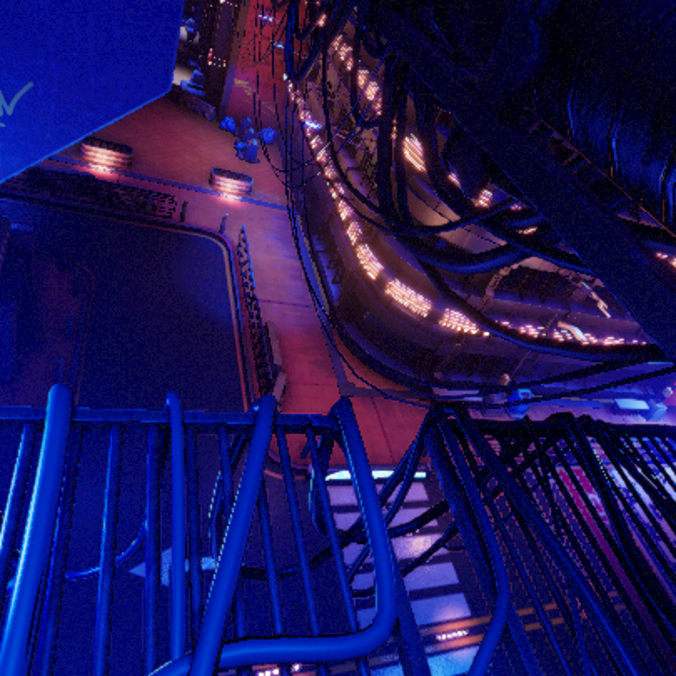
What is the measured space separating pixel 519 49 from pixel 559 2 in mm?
299

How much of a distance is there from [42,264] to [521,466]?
21835mm

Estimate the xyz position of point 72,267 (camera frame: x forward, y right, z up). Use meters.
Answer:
(22.27, -10.11, 2.72)

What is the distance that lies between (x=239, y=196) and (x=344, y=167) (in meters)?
8.04

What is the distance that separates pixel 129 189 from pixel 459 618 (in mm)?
22720

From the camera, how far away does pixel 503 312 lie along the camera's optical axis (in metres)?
21.4

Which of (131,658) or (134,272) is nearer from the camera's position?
(131,658)

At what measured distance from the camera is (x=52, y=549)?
7.28ft

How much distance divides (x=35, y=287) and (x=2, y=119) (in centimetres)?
1179

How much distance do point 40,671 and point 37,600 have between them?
23cm

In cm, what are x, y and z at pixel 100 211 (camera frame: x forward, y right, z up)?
(2571, -1047, 571)

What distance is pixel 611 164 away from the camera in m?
2.89

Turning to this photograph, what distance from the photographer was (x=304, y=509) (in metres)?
17.5

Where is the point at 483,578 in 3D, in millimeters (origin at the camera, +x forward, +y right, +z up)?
(2795, 792, -1298)

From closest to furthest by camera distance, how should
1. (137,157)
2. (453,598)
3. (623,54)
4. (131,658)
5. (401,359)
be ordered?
(623,54)
(131,658)
(453,598)
(401,359)
(137,157)

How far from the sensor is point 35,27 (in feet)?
31.1

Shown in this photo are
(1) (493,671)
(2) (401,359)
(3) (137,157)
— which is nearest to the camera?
(1) (493,671)

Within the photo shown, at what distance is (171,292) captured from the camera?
23334 mm

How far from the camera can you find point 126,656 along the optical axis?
13.2m

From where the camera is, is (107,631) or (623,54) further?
(623,54)

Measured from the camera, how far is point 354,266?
2362cm

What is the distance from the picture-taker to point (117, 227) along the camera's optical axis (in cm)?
2546

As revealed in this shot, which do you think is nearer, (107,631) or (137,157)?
(107,631)
